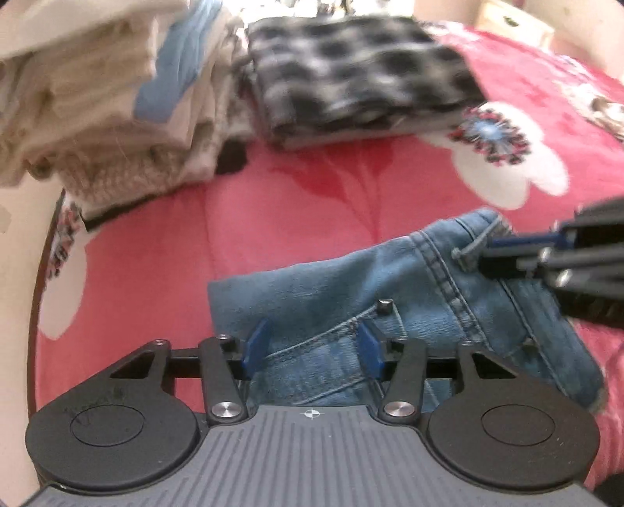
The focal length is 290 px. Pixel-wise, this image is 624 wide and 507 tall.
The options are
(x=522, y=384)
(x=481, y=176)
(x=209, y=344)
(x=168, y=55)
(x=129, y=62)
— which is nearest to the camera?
(x=522, y=384)

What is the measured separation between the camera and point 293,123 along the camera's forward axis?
24.2 cm

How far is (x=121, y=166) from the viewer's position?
24.0 cm

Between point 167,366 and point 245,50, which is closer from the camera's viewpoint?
point 167,366

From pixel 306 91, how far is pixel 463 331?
0.242 metres

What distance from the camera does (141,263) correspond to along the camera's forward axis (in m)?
0.232

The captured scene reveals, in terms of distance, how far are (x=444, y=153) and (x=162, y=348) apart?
30.6 centimetres

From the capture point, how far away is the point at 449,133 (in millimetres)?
291

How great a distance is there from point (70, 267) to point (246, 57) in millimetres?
316

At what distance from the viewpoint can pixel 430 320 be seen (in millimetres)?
149

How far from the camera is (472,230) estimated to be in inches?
6.62

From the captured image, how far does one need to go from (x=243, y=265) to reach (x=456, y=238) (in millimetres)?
156

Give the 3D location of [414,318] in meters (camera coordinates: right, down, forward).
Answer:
(0.055, 0.033, 0.150)

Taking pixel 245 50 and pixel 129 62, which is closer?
pixel 129 62

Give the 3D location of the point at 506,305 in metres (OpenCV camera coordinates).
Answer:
(0.120, 0.029, 0.152)

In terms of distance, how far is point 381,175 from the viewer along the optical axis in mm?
262

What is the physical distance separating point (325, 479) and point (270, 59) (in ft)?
1.158

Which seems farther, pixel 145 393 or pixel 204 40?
pixel 204 40

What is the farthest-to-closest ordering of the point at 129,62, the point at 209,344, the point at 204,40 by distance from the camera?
1. the point at 204,40
2. the point at 129,62
3. the point at 209,344

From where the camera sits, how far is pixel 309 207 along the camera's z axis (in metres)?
0.248

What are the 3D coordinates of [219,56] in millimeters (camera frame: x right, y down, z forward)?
(-93, -202, 231)

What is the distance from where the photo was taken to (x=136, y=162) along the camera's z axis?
0.784ft

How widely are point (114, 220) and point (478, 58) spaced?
68.1cm
